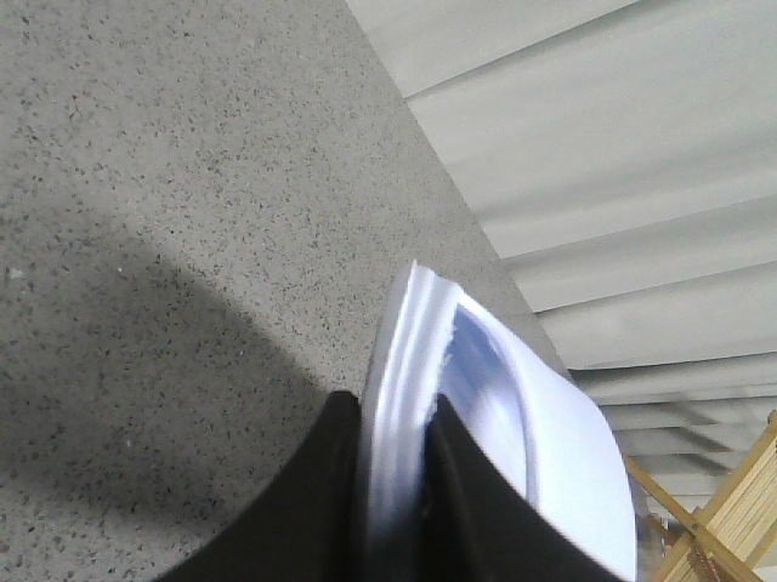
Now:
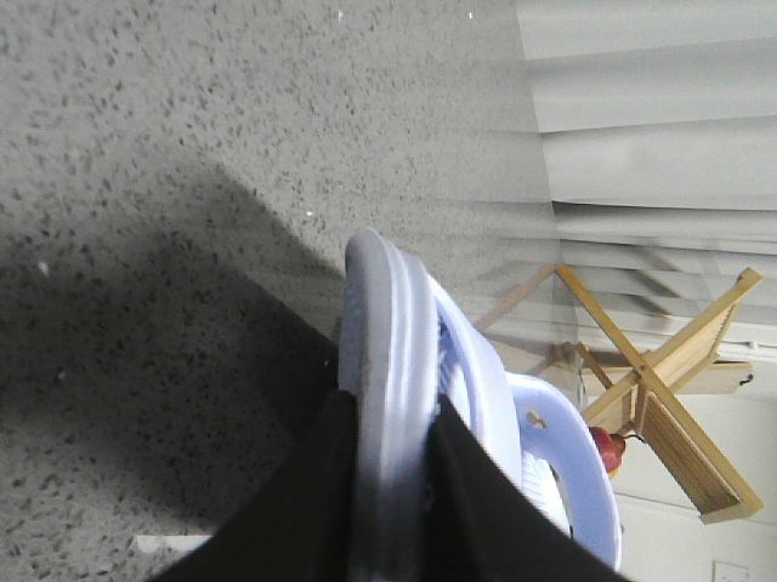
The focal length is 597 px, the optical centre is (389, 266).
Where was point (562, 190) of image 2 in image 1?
[574, 359]
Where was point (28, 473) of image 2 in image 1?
[115, 564]
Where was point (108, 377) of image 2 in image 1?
[161, 509]
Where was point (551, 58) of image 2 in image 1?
[522, 254]
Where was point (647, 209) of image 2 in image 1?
[662, 366]
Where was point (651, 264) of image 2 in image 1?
[690, 420]
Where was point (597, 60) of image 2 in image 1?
[560, 250]
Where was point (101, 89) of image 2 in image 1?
[159, 343]
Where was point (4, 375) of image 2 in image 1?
[105, 503]
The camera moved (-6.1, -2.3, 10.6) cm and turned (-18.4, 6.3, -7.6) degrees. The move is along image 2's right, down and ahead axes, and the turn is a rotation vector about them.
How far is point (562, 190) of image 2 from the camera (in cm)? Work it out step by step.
Same point in image 1: (574, 359)
Lens distortion: small
Corrected for the turn = (574, 359) rotated by (18.4, -6.3, 7.6) degrees = (502, 185)
Shift in x = 502 - 562 = -60 px
Pixels from centre = 502 - 389 = 113 px
Depth = (focal length * move right - pixels from centre * move ahead) / shift = (597 * (-6.1) - 113 * 10.6) / (-60) = (-3641.7 - 1197.8) / (-60) = -4839.5 / (-60) = 80.7 cm
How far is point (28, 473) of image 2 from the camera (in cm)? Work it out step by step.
Same point in image 1: (115, 564)
Lens distortion: small
Corrected for the turn = (115, 564) rotated by (18.4, -6.3, 7.6) degrees = (37, 322)
Shift in y = 322 - 473 = -151 px
Pixels from centre = 322 - 266 = 56 px
Depth = (focal length * move down - pixels from centre * move ahead) / shift = (597 * (-2.3) - 56 * 10.6) / (-151) = (-1373.1 - 593.6) / (-151) = -1966.7 / (-151) = 13.0 cm
